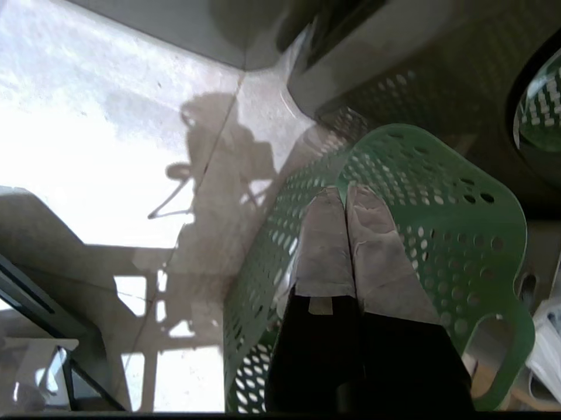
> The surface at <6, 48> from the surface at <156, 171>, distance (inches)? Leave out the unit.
10.4
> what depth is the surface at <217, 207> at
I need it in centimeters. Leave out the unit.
67.0
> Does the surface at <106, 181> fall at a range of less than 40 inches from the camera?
yes
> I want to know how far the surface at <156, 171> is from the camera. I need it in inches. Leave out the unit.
25.1
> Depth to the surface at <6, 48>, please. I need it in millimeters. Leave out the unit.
574
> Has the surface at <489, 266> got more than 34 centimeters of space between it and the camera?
yes
